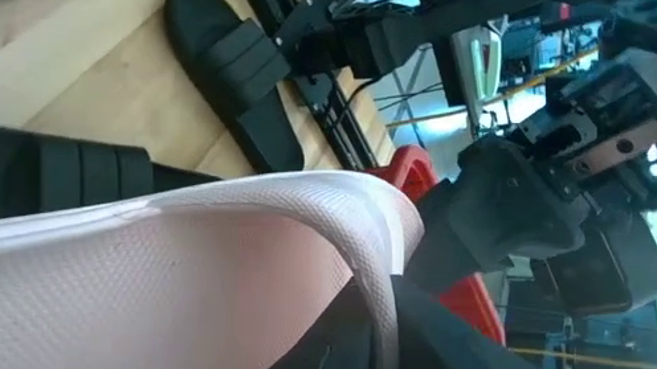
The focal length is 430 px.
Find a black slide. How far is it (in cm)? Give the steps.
Location: (233, 62)
Edges: (206, 101), (279, 50)
Span in the image = √((279 − 206)² + (101 − 50)²) = 89 px
Real span ≈ 9.8 cm
Distance = focal length × real span / span in the image = 430 × 9.8 / 89 = 47.3 cm
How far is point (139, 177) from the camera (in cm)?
32.4
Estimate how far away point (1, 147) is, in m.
0.28
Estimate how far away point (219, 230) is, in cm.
11.4
